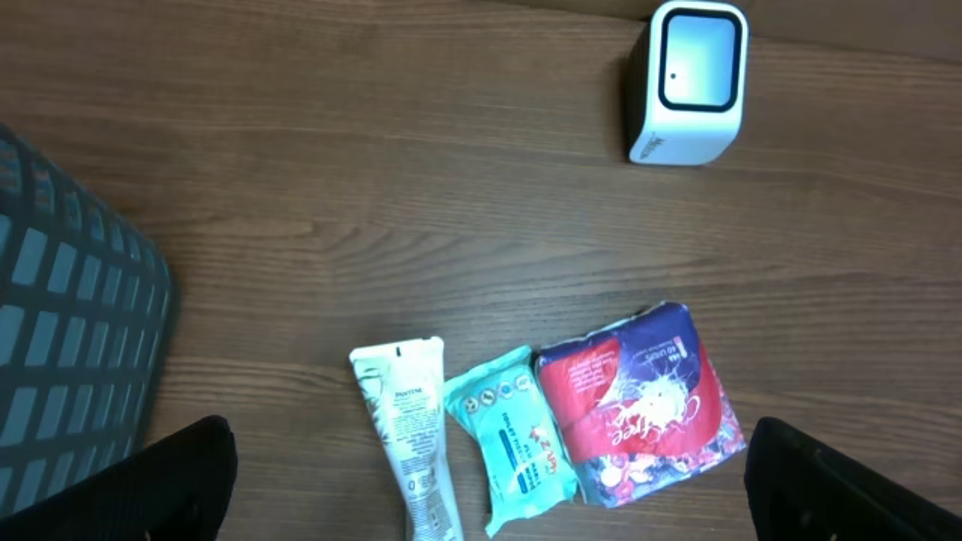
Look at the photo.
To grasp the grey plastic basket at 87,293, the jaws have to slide left.
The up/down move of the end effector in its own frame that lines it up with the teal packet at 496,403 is 19.2 cm down.
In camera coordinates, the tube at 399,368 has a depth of 38.5 cm.
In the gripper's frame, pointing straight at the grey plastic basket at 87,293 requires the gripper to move down.
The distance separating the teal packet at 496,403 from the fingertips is 30.1 cm.
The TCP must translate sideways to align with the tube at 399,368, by 6.7 cm to the left.
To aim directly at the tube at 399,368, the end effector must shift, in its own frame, down.
